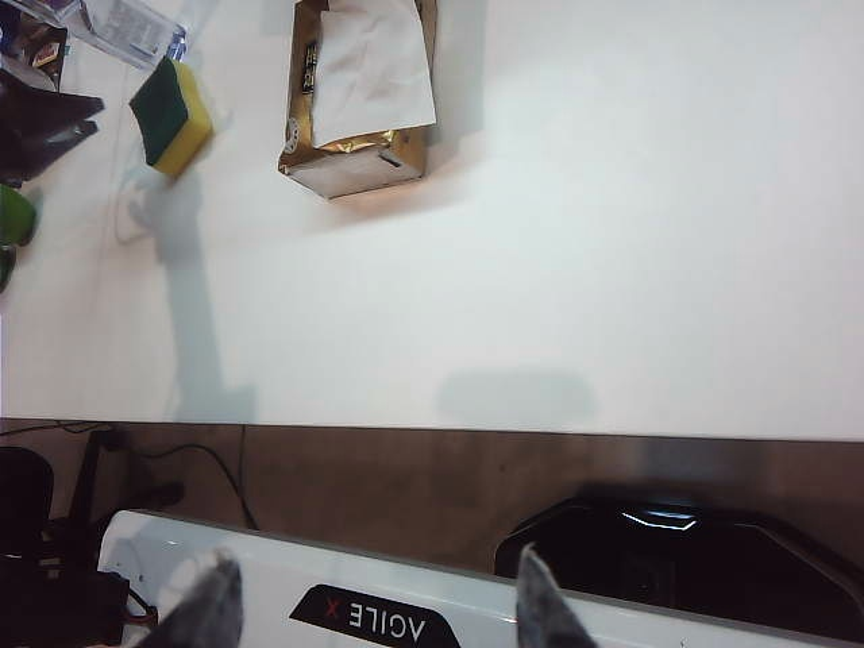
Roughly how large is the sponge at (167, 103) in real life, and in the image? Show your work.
Real size ≈ 11.2 cm
Edges: (156, 66), (186, 166)
Size in pixels = √((186 − 156)² + (166 − 66)²) = 104 px
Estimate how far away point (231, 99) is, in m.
0.60
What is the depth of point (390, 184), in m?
0.45
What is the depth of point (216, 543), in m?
0.50
